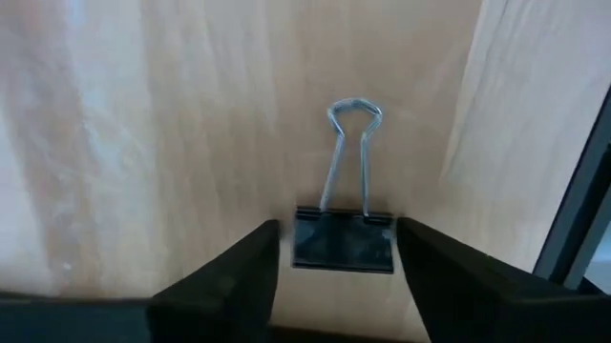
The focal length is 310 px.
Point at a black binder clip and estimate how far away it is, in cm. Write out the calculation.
Location: (342, 237)
Edges: (342, 269), (353, 98)
Span in pixels = sqrt((353 - 342)**2 + (269 - 98)**2) = 171 px
Real span ~ 5.4 cm
Distance = focal length * real span / span in pixels = 310 * 5.4 / 171 = 9.8 cm
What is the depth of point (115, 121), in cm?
9.4
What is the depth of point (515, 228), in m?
0.104
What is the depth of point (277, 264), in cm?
9.8
